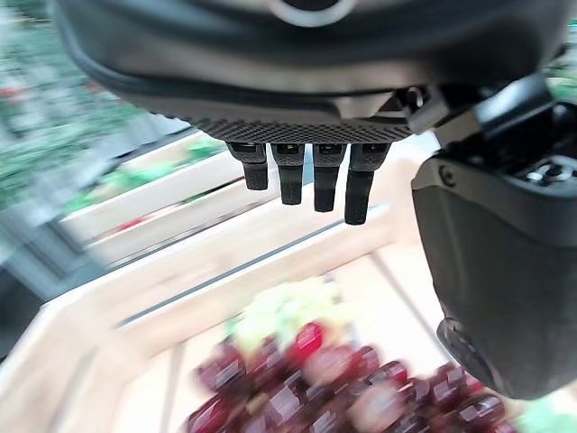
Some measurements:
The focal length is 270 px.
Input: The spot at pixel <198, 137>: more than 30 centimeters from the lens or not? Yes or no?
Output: yes
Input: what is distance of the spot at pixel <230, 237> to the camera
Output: roughly 32.7 centimeters
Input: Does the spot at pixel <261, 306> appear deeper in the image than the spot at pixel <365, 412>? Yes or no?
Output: yes
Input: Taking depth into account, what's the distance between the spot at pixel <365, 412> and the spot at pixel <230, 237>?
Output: roughly 22.2 centimeters
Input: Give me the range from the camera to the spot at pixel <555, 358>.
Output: roughly 6.8 centimeters
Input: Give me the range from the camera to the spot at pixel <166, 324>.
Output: roughly 35.2 centimeters
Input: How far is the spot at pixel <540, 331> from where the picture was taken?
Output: roughly 6.3 centimeters
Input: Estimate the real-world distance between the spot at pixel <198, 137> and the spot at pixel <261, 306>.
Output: roughly 70.4 centimeters
